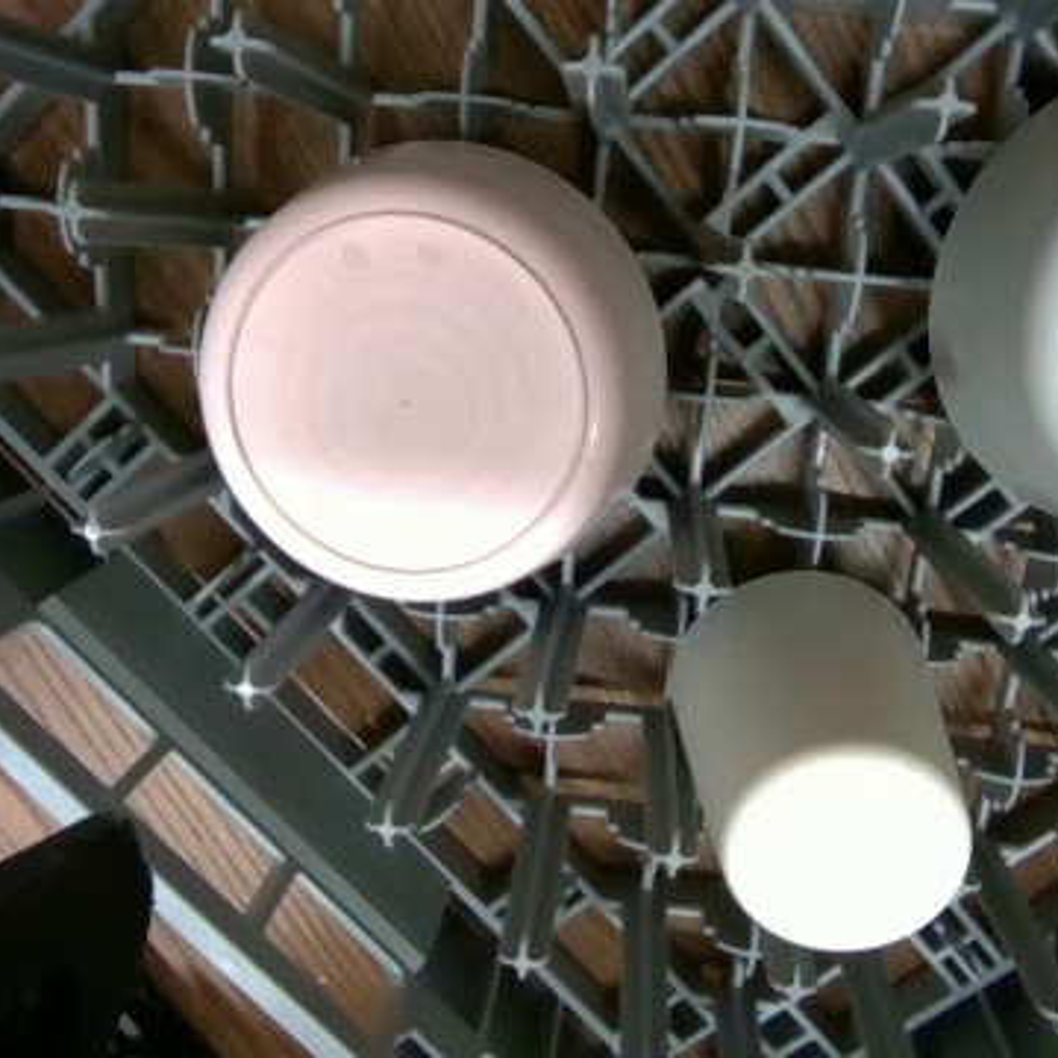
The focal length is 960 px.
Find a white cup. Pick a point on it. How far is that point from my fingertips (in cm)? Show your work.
Where the fingertips would meet: pixel (597, 870), depth ≈ 9.5 cm
White cup: pixel (812, 724), depth ≈ 21.6 cm
Forward = object depth − fingertip depth = 21.6 − 9.5 = 12.1 cm
Right of the fingertips ≈ 4.7 cm
Down from the fingertips ≈ 1.0 cm
Distance = √(forward² + right² + down²) = √(12.1² + 4.7² + 1.0²) = 13.0 cm
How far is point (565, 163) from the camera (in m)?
0.278
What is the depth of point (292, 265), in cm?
20.4
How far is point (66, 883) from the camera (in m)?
0.081
